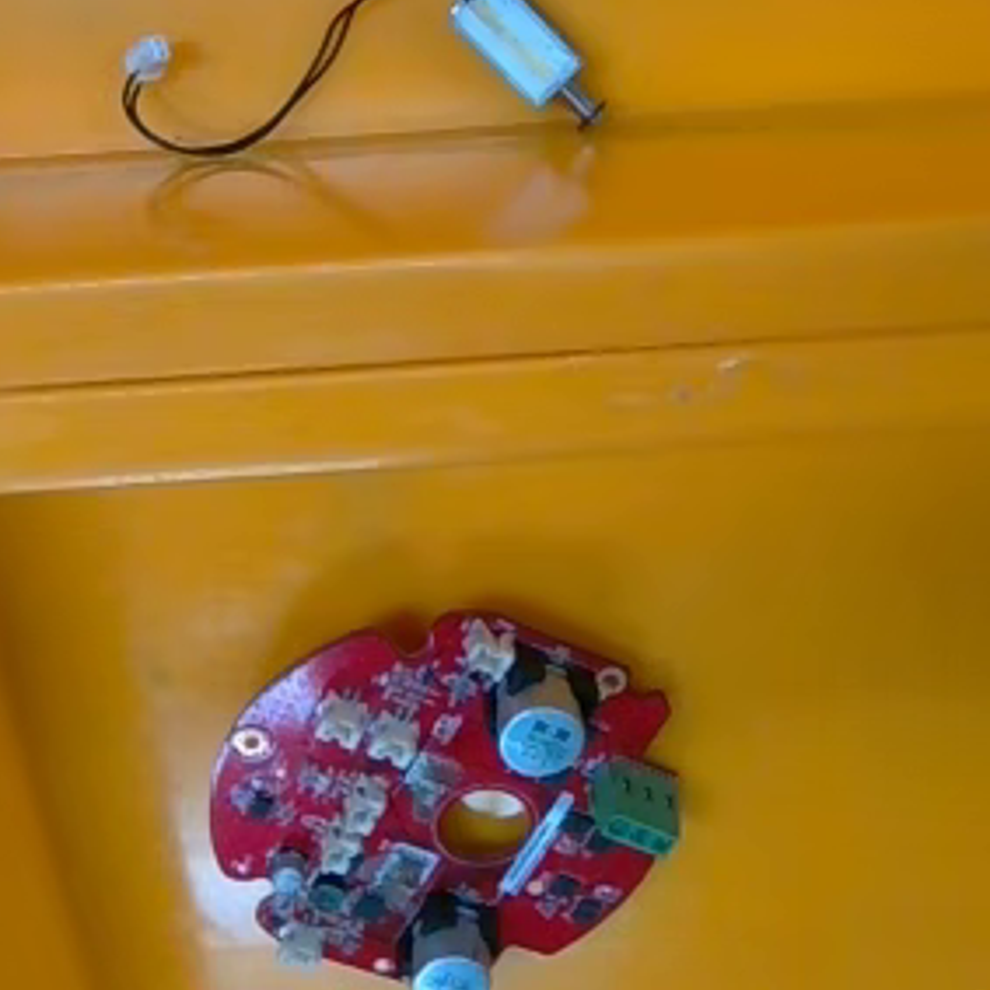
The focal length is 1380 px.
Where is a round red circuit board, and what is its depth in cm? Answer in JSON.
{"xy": [453, 795], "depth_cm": 27.1}
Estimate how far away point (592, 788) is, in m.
0.271
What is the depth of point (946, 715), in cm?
27.9
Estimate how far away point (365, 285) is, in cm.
18.0
